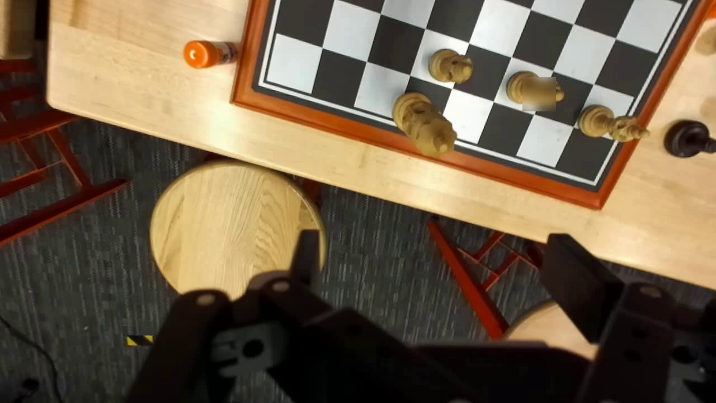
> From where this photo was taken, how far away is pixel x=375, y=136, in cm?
About 38.4 cm from the camera.
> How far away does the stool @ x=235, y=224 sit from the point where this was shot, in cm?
76.2 cm, roughly.
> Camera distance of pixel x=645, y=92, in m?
It's 0.366 m away.
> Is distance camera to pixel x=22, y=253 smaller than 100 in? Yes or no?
yes
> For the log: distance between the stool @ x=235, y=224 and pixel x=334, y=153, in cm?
Roughly 42.5 cm in a straight line.
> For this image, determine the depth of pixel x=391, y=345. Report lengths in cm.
It's 8.5 cm away.
